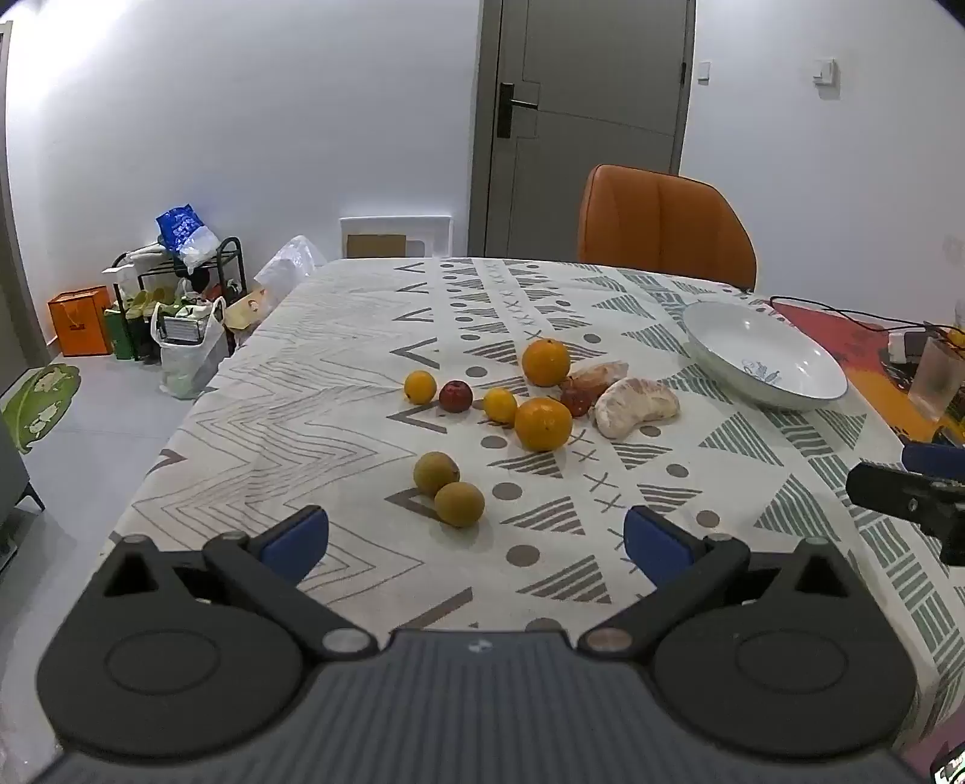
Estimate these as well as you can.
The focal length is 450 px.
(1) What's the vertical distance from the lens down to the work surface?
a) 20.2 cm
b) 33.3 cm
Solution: a)
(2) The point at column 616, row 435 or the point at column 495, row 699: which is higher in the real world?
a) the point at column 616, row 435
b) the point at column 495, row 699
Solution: b)
